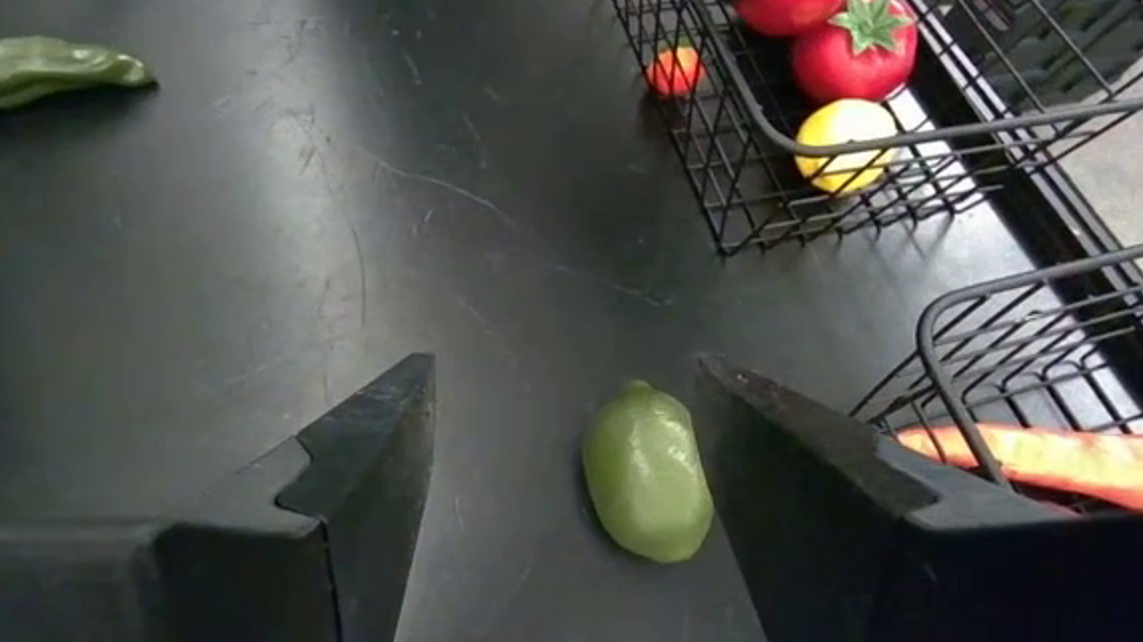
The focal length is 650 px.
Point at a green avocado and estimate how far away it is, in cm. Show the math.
Pixel: (644, 471)
Endpoints: (622, 389), (668, 563)
Size in the image = √((668 − 622)² + (563 − 389)²) = 180 px
Actual size ≈ 7.4 cm
Depth = focal length × actual size ÷ size in the image = 650 × 7.4 ÷ 180 = 26.7 cm
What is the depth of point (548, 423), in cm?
32.0
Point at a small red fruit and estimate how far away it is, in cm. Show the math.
Pixel: (676, 69)
Endpoints: (648, 81), (699, 64)
Size in the image = √((699 − 648)² + (81 − 64)²) = 54 px
Actual size ≈ 3.3 cm
Depth = focal length × actual size ÷ size in the image = 650 × 3.3 ÷ 54 = 39.7 cm
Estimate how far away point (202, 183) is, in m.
0.373
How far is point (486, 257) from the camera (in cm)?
36.1
